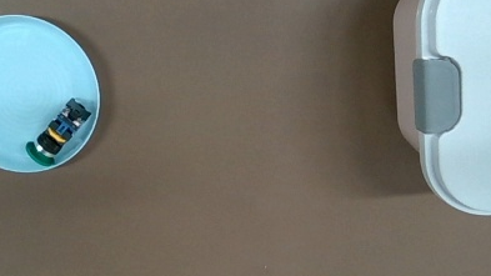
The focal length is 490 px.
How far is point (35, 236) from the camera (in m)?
0.610
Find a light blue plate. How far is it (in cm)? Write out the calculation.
Position in the image: (13, 70)
Edge pixels: (20, 15), (20, 171)
Size in pixels = 171 - 15 = 156 px
Actual size ≈ 18.4 cm
Distance = focal length * actual size / size in pixels = 490 * 18.4 / 156 = 57.8 cm
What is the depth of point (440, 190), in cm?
43.4
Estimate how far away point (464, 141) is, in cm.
41.5
